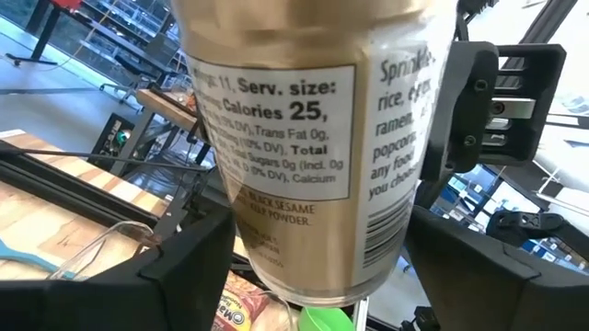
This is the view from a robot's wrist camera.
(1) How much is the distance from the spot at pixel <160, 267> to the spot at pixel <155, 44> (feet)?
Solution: 13.4 feet
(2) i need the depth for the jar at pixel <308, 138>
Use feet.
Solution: 0.2 feet
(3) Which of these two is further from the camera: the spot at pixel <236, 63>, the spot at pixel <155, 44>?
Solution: the spot at pixel <155, 44>
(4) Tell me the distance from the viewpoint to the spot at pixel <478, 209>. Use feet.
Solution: 13.1 feet
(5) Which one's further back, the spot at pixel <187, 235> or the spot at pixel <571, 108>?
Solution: the spot at pixel <571, 108>
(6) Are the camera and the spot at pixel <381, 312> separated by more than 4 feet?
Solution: yes
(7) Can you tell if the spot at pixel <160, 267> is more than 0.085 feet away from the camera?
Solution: yes
